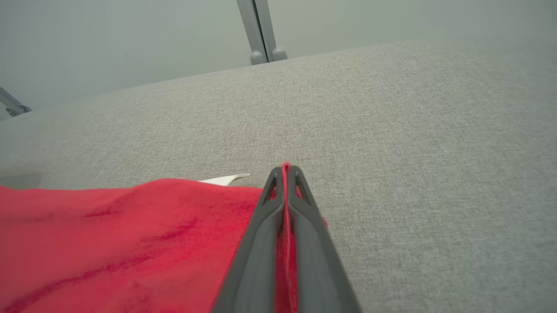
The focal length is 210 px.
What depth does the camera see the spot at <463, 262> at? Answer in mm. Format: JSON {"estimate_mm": 111}
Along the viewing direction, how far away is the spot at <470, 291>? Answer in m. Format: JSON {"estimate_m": 0.103}
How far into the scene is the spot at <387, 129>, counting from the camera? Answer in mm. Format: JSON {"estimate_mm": 178}
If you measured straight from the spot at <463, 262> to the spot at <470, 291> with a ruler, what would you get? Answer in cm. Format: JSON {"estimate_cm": 1.4}
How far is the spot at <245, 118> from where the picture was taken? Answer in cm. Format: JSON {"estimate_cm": 21.9}
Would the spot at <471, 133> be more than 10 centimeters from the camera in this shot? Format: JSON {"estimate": true}
